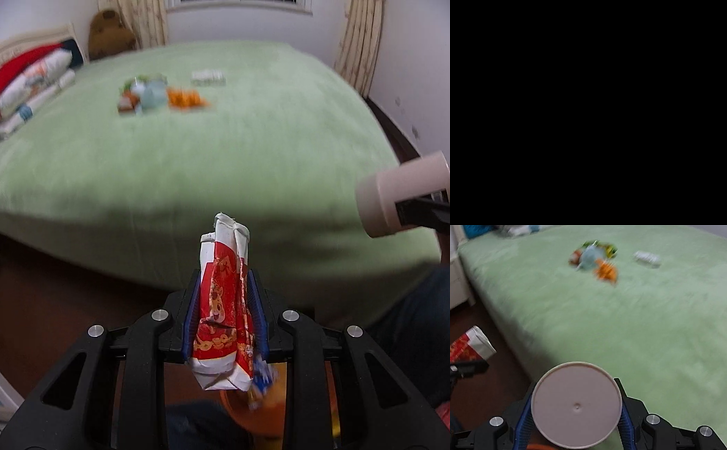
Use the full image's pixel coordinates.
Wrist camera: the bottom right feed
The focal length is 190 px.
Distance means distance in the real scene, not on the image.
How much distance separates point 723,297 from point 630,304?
25.4 cm

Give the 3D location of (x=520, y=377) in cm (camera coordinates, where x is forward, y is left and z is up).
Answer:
(83.7, 32.4, -19.2)

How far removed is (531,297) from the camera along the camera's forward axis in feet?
1.331

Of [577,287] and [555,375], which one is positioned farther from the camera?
[577,287]

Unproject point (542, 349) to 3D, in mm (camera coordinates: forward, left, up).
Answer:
(303, 76, -20)

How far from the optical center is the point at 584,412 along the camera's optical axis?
0.289ft

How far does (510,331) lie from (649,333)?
12.83 inches

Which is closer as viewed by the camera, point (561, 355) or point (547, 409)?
point (547, 409)

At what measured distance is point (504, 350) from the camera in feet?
3.189

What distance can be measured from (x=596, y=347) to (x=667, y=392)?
4.79 inches

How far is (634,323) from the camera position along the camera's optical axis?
302mm

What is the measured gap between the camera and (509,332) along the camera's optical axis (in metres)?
0.443

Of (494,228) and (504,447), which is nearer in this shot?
(504,447)

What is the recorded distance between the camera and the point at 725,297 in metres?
0.360

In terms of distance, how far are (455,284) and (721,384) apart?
1693 mm

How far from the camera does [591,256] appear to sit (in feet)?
1.535

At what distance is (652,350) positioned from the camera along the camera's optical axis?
0.255 m
